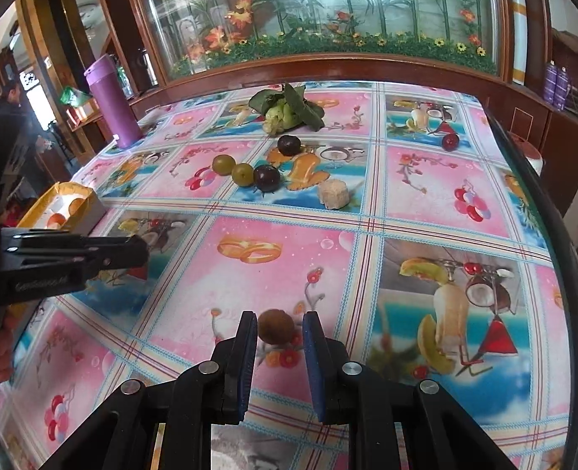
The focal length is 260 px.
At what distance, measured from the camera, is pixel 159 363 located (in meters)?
0.141

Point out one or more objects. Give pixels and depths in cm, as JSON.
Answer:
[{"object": "purple cup", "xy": [112, 102], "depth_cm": 38.7}, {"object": "small brown fruit", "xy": [276, 327], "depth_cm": 13.9}]

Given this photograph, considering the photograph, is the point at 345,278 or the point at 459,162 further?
the point at 459,162

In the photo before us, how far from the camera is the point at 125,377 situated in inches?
5.25

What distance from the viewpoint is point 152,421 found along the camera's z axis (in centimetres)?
5.5

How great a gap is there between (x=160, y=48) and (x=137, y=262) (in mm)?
1550

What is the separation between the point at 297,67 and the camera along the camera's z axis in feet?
3.289

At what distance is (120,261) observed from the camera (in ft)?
0.502

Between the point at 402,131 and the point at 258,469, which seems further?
the point at 402,131

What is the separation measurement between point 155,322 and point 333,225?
155 millimetres

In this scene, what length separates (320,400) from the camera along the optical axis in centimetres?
6.6

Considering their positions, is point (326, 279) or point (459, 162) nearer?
point (326, 279)

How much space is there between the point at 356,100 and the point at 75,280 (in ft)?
1.352

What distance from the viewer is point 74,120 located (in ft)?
4.402

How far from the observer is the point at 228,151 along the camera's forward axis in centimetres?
32.2

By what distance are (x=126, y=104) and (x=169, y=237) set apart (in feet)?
1.351

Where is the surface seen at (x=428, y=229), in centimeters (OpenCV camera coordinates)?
(11.1, -0.6, 18.5)

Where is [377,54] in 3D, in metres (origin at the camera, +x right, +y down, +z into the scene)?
(0.389, -0.782, 0.868)
